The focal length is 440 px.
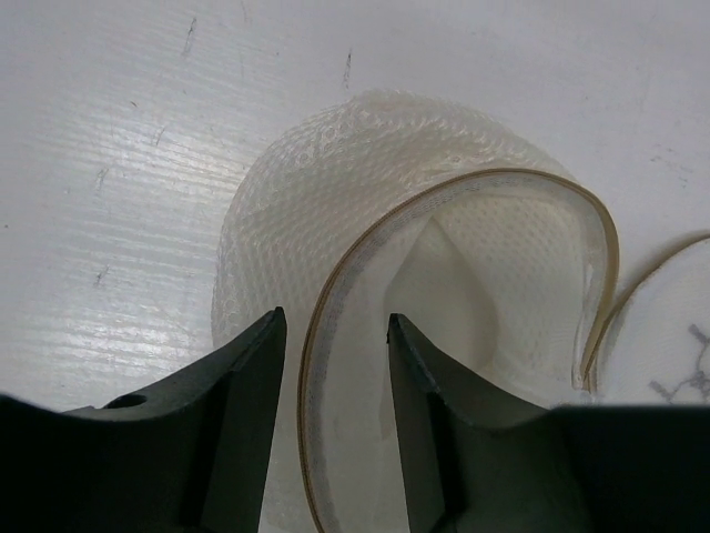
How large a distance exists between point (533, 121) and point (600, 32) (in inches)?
2.20

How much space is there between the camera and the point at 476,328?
7.79 inches

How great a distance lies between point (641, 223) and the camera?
0.727ft

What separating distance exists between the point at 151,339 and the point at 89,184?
0.07 metres

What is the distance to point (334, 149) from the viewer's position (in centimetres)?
16.6

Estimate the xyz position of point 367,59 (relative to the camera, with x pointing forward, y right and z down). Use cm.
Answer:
(18.6, 0.6, -9.0)

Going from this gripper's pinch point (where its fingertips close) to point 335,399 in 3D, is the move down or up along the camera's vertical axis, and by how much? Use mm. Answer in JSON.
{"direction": "down", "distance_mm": 36}

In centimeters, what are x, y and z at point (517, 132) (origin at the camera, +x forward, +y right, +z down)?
(20.3, 7.7, -6.4)

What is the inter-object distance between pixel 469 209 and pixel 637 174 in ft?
0.33

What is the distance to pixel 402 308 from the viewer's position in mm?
191

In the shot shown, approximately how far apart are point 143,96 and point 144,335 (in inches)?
3.80

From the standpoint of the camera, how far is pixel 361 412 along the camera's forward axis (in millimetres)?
183

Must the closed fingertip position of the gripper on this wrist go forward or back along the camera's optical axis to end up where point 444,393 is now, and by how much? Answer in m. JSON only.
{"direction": "back", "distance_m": 0.070}

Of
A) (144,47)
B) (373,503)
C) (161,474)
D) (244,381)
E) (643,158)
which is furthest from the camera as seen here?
(643,158)

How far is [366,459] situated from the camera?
186 millimetres

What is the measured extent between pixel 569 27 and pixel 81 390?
0.890ft

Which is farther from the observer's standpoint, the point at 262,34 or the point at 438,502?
the point at 262,34

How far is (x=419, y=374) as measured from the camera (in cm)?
9.1

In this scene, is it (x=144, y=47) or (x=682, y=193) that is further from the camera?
(x=682, y=193)

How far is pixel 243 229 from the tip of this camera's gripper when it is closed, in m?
0.06

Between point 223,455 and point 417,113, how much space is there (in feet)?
0.45

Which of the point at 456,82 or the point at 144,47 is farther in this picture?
the point at 456,82

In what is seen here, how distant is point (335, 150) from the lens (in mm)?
166

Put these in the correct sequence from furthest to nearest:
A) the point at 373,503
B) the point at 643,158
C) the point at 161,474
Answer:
the point at 643,158
the point at 373,503
the point at 161,474

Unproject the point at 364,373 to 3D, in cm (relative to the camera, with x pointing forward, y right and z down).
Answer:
(18.2, 0.5, 4.4)

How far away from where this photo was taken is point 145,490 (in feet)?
0.19

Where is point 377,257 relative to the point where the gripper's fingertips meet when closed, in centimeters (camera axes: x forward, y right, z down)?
(2.7, 1.6, -2.3)
